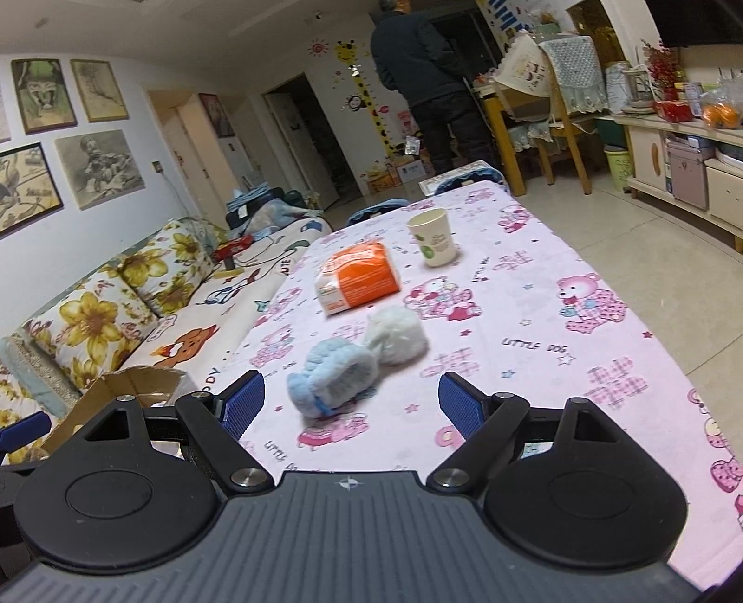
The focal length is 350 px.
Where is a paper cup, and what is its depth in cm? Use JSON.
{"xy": [429, 227], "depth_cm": 47.4}
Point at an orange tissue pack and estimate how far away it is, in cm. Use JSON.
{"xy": [360, 275], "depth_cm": 47.8}
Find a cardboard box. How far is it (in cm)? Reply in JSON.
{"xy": [153, 384], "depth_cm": 33.7}
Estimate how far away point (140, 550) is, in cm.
3.2
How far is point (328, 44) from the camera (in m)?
3.211
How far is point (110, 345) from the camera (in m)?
0.919
